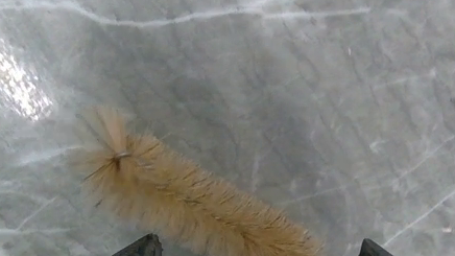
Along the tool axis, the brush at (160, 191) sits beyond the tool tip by 1.9 centimeters.
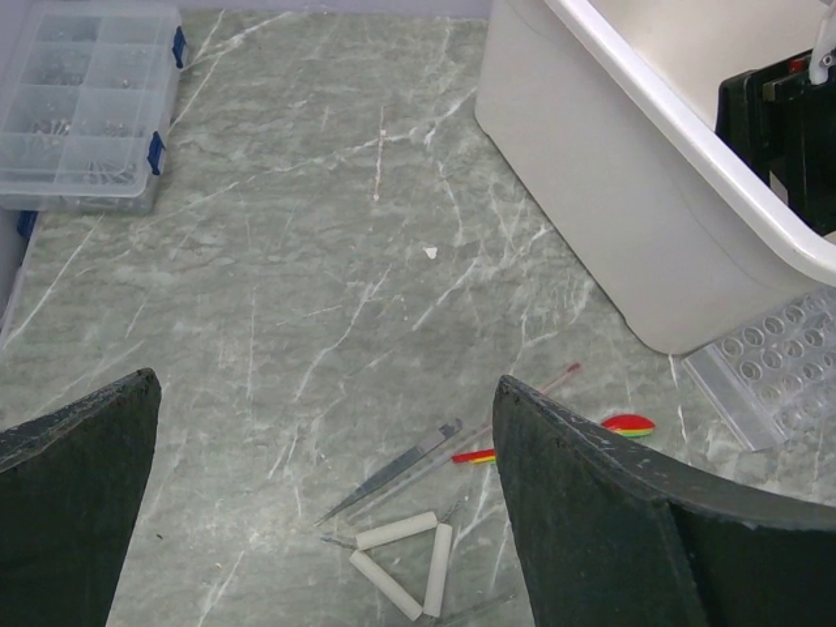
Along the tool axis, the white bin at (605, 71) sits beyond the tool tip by 23.6 centimeters.
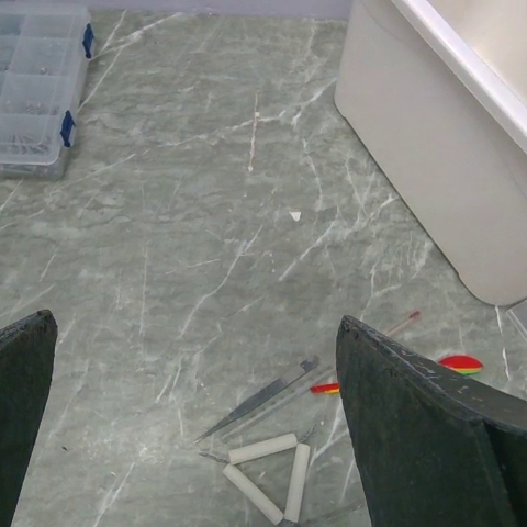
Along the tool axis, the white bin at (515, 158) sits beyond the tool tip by 16.7 centimeters.
